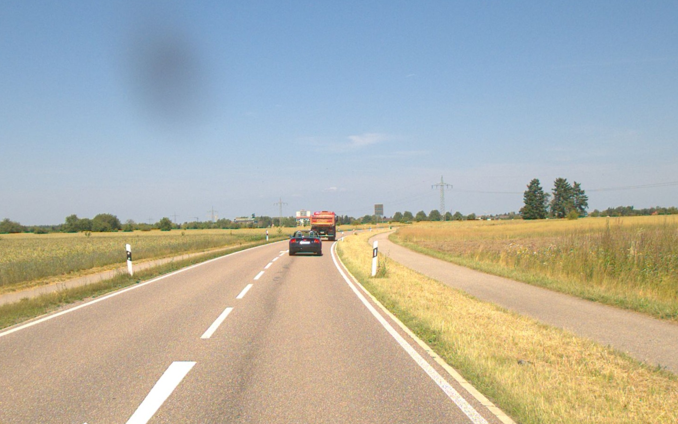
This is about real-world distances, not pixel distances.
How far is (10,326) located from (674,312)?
1235 centimetres

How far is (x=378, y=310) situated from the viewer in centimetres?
1412

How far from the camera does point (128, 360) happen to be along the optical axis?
8558 millimetres

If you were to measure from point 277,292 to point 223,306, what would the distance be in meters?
3.24

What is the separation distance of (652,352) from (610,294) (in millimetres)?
7724

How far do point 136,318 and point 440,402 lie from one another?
7017 millimetres

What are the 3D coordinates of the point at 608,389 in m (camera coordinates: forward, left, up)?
(7.36, -2.59, -1.62)

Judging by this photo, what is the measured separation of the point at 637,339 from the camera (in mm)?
12401

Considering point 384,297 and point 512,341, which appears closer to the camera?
point 512,341

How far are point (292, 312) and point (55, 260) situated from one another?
24573 mm

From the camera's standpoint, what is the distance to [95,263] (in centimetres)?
4047

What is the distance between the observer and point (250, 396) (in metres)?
6.83

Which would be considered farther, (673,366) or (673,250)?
(673,250)

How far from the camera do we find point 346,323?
12.0 m

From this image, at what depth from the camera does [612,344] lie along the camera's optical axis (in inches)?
424

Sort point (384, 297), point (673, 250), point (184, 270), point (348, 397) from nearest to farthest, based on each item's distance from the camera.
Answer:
point (348, 397) < point (384, 297) < point (673, 250) < point (184, 270)

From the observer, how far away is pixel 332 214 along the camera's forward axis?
257ft

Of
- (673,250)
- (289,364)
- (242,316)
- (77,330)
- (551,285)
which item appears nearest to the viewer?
(289,364)

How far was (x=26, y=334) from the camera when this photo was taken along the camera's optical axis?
34.5 feet

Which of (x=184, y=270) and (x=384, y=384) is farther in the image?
(x=184, y=270)

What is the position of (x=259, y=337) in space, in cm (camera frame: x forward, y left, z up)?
(1043, 111, -166)

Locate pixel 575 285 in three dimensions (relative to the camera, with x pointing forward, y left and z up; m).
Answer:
(21.33, -6.58, -1.95)

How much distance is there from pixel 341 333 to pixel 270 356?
7.04 feet
